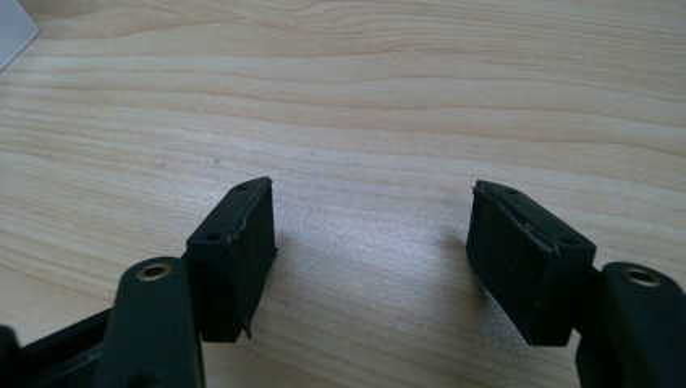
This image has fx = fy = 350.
Estimate the real-world distance between the surface at (261,227) and the surface at (442,270). Tell me briefly.
=> 5.6 centimetres
If I'm looking through this camera, how far away is the surface at (662,138)? Tell me briefly.
=> About 13.0 centimetres from the camera.
How far would I have to move to get from the surface at (436,351) to the surface at (662,138) in a straight line? Tell me briefly.
=> ~11.9 centimetres
